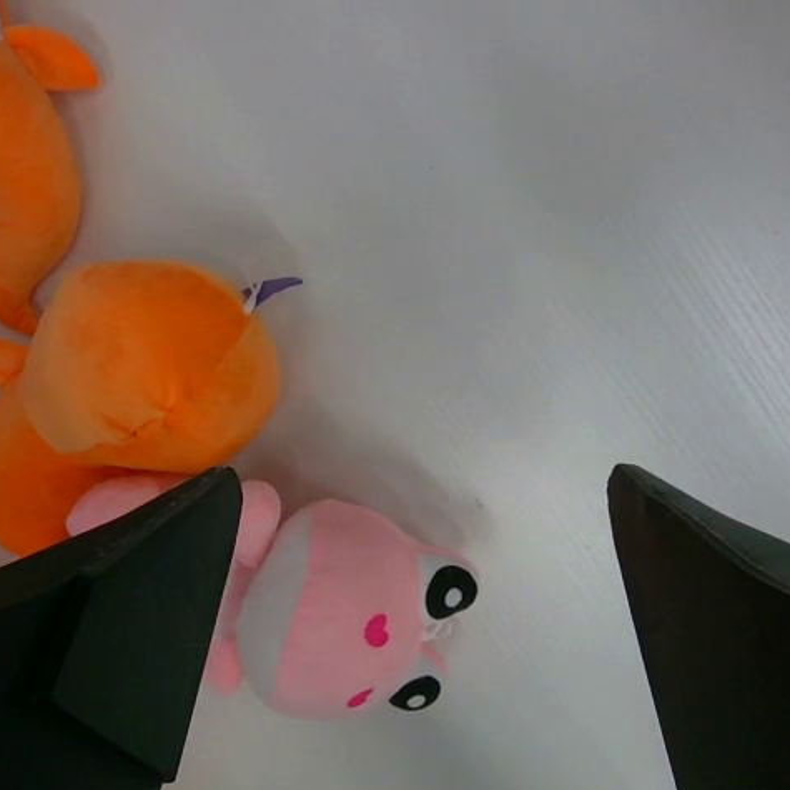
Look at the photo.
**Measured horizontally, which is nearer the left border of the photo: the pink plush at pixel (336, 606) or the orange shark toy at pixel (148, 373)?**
The orange shark toy

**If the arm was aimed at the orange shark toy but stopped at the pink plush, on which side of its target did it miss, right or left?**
Right

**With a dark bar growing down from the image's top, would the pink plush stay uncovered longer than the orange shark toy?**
Yes

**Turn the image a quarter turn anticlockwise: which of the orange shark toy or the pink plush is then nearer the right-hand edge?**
The pink plush

